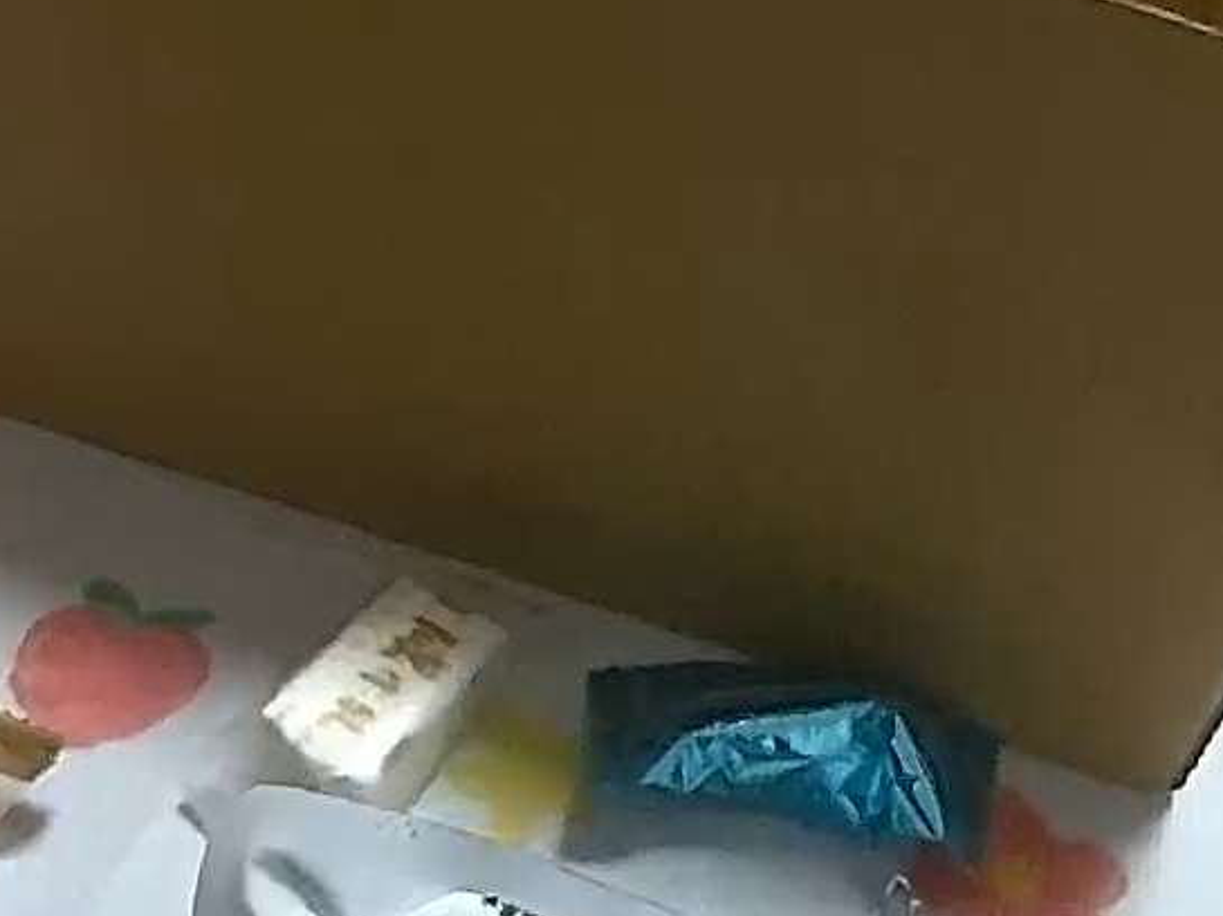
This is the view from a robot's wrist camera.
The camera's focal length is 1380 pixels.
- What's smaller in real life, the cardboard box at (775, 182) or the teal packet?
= teal packet
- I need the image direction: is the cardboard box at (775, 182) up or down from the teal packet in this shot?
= up
